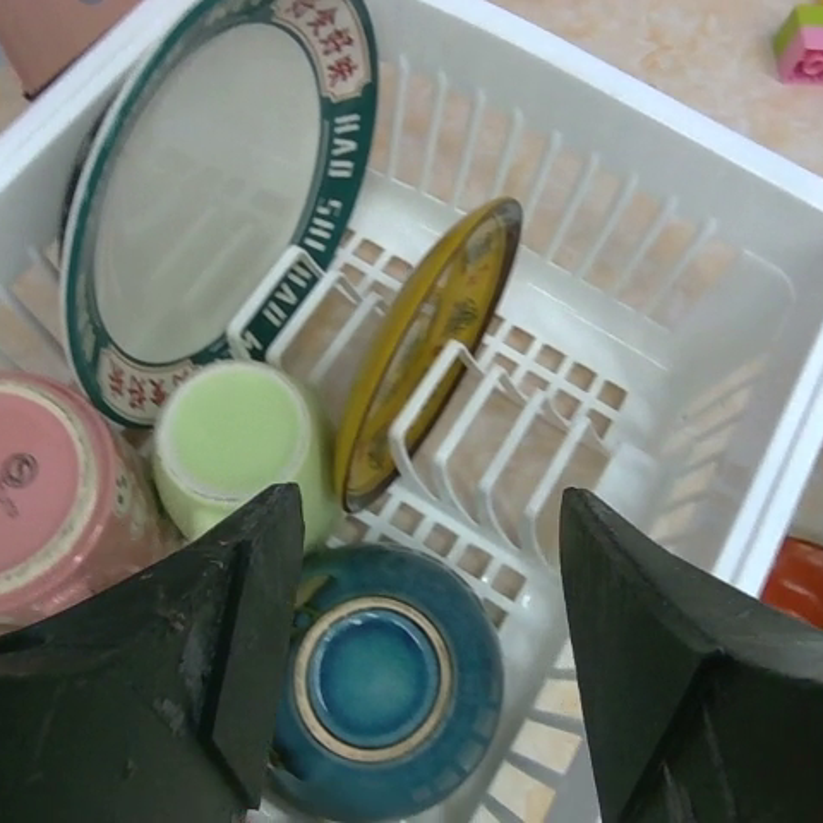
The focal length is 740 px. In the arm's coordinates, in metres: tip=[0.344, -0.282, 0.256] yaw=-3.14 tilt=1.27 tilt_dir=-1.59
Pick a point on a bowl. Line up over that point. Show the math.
Bowl: pixel (395, 664)
Spot straight below the gripper: (394, 612)
Gap right in the picture ~ 0.000 m
Gap up in the picture ~ -0.019 m
Picture right, in the arm's axes = (cos(yaw), sin(yaw)) = (cos(-3.14), sin(-3.14)) = (-1.000, -0.002)
Picture up, in the arm's axes = (-sin(yaw), cos(yaw)) = (0.002, -1.000)
Move = gap right * picture right + gap up * picture up = 0.000 * (-1.000, -0.002) + (-0.019) * (0.002, -1.000) = (0.000, 0.019) m
New position = tip + move = (0.344, -0.282) + (0.000, 0.019) = (0.344, -0.263) m
Distance to move = sqrt(0.000**2 + 0.019**2) = 0.019 m
Already lined up (within 0.02 m)? 0.019 < 0.02, so yes
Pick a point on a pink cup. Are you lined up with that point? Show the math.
Pink cup: pixel (6, 515)
Spot straight below the gripper: (394, 612)
Gap right in the picture ~ -0.134 m
Gap up in the picture ~ 0.024 m
Picture right, in the arm's axes = (cos(yaw), sin(yaw)) = (cos(-3.14), sin(-3.14)) = (-1.000, -0.002)
Picture up, in the arm's axes = (-sin(yaw), cos(yaw)) = (0.002, -1.000)
Move = gap right * picture right + gap up * picture up = -0.134 * (-1.000, -0.002) + 0.024 * (0.002, -1.000) = (0.134, -0.024) m
New position = tip + move = (0.344, -0.282) + (0.134, -0.024) = (0.478, -0.306) m
Distance to move = sqrt(0.134**2 + (-0.024)**2) = 0.136 m
Lined up (within 0.02 m)? 0.136 >= 0.02, so no
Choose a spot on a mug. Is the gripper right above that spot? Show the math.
Mug: pixel (244, 438)
Spot straight below the gripper: (394, 612)
Gap right in the picture ~ -0.059 m
Gap up in the picture ~ 0.058 m
Picture right, in the arm's axes = (cos(yaw), sin(yaw)) = (cos(-3.14), sin(-3.14)) = (-1.000, -0.002)
Picture up, in the arm's axes = (-sin(yaw), cos(yaw)) = (0.002, -1.000)
Move = gap right * picture right + gap up * picture up = -0.059 * (-1.000, -0.002) + 0.058 * (0.002, -1.000) = (0.059, -0.058) m
New position = tip + move = (0.344, -0.282) + (0.059, -0.058) = (0.403, -0.340) m
Distance to move = sqrt(0.059**2 + (-0.058)**2) = 0.083 m
Lined up (within 0.02 m)? 0.083 >= 0.02, so no
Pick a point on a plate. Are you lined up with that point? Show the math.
Plate: pixel (218, 180)
Spot straight below the gripper: (394, 612)
Gap right in the picture ~ -0.080 m
Gap up in the picture ~ 0.172 m
Picture right, in the arm's axes = (cos(yaw), sin(yaw)) = (cos(-3.14), sin(-3.14)) = (-1.000, -0.002)
Picture up, in the arm's axes = (-sin(yaw), cos(yaw)) = (0.002, -1.000)
Move = gap right * picture right + gap up * picture up = -0.080 * (-1.000, -0.002) + 0.172 * (0.002, -1.000) = (0.080, -0.172) m
New position = tip + move = (0.344, -0.282) + (0.080, -0.172) = (0.424, -0.454) m
Distance to move = sqrt(0.080**2 + (-0.172)**2) = 0.190 m
Lined up (within 0.02 m)? 0.190 >= 0.02, so no
